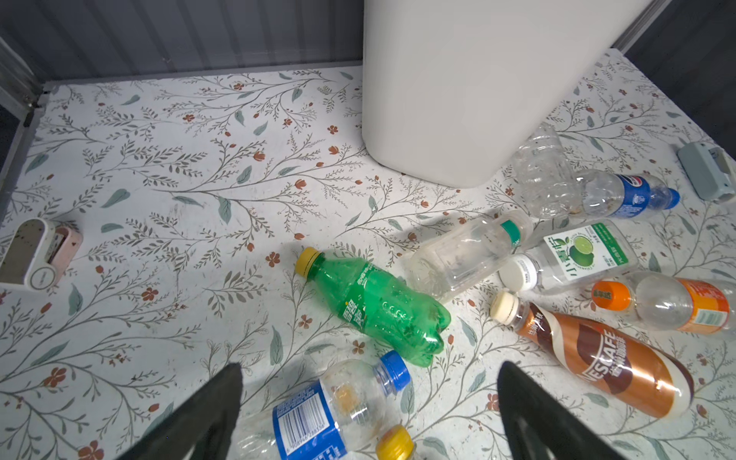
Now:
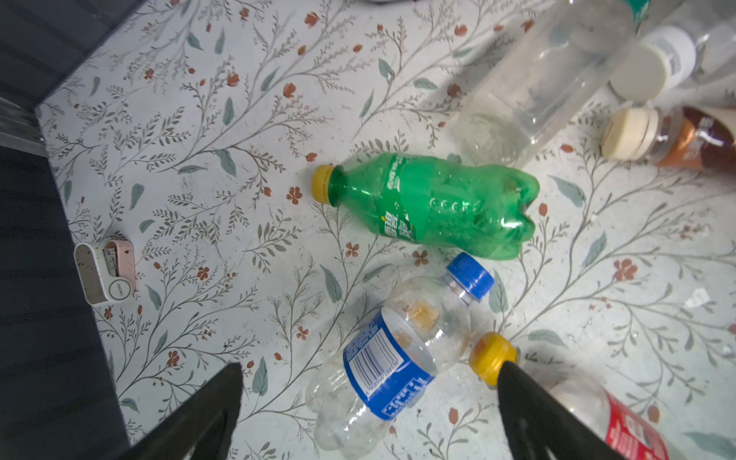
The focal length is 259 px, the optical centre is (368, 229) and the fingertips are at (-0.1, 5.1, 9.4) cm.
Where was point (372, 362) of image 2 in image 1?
[301, 422]
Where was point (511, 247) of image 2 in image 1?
[426, 357]
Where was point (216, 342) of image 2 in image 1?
[124, 371]
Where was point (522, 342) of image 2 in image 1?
[418, 445]
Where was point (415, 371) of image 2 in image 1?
[335, 440]
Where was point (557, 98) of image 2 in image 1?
[470, 269]
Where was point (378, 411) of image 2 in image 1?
out of view
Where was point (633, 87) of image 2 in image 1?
[509, 280]
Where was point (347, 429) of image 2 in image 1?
out of view
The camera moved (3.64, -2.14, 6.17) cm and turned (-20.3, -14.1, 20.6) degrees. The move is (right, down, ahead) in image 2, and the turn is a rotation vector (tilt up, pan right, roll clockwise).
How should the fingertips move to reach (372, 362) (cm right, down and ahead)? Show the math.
Same point in image 1: (301, 422)
Lens distortion: small
With the camera's turn undone = (301, 422) rotated by (20.3, 14.1, -20.6) degrees = (416, 304)
Disparity in y = 304 − 362 = -58 px
Pixels from centre = 304 − 229 = 75 px
Depth = (focal length × move down − pixels from centre × move ahead) ÷ disparity = (259 × (-2.14) − 75 × 6.17) ÷ (-58) = (-554.26 − 462.75) ÷ (-58) = -1017.01 ÷ (-58) = 17.5 cm
Right of the camera ≈ 0.3 cm
Down from the camera ≈ 8.4 cm
From the fingertips = (right, down, depth) − fingertips = (0.3, 8.4, 17.5) − (-0.1, 5.1, 9.4) = (0.4, 3.3, 8.1) cm
If I closed now, would that point be between the fingertips? no
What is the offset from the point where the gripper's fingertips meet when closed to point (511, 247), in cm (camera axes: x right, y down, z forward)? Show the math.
Same point in image 1: (426, 357)
Lens distortion: small, but non-square pixels can throw off triangulation
Depth ≈ 16.8 cm
Right of the camera ≈ 9.3 cm
Down from the camera ≈ 1.0 cm
From the fingertips = (right, down, depth) − fingertips = (9.3, 1.0, 16.8) − (-0.1, 5.1, 9.4) = (9.4, -4.1, 7.4) cm
If I closed now, would that point be between the fingertips? no
